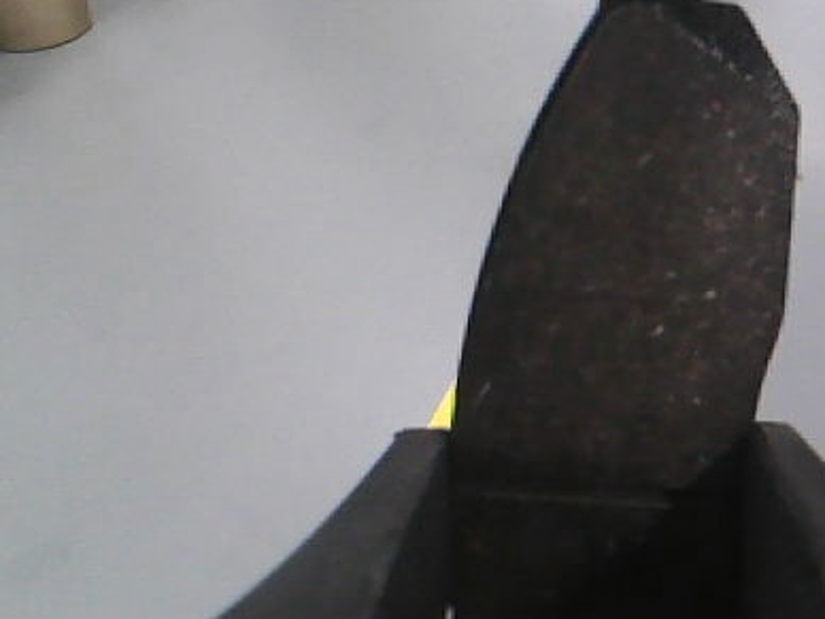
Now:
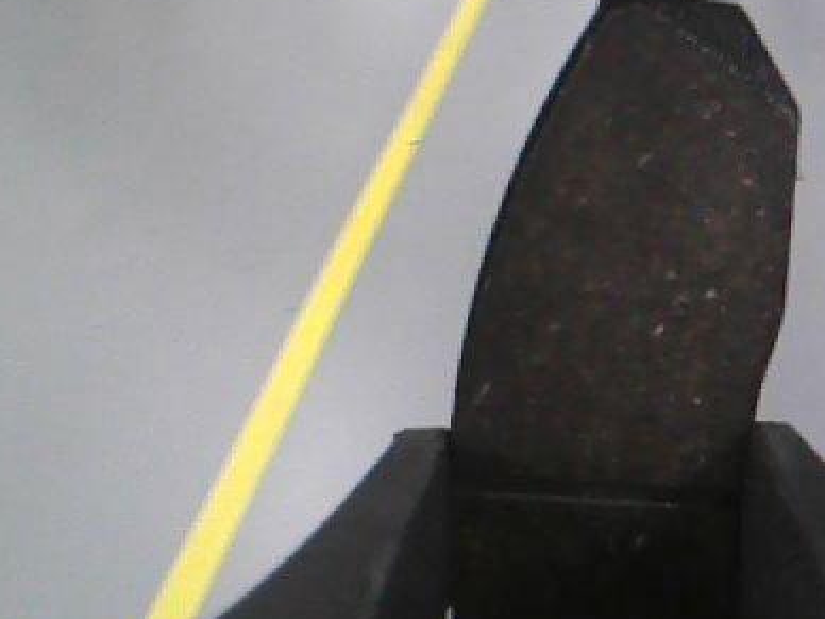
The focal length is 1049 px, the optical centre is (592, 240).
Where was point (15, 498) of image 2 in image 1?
[312, 333]
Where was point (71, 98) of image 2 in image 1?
[341, 26]
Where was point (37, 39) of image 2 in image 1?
out of view
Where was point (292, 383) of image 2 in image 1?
hidden
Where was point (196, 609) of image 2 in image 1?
hidden
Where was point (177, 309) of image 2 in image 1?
[437, 202]
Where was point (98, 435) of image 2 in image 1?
[377, 292]
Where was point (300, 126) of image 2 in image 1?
[539, 63]
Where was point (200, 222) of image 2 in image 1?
[455, 134]
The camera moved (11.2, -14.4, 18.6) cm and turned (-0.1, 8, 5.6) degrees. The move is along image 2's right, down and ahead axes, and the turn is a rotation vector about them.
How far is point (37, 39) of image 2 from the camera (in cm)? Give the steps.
In image 1: out of view, so can't triangulate
Depth by eye ~ 258.7 cm
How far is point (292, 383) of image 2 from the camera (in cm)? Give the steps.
In image 1: hidden, so can't triangulate
Depth by eye ~ 157.9 cm
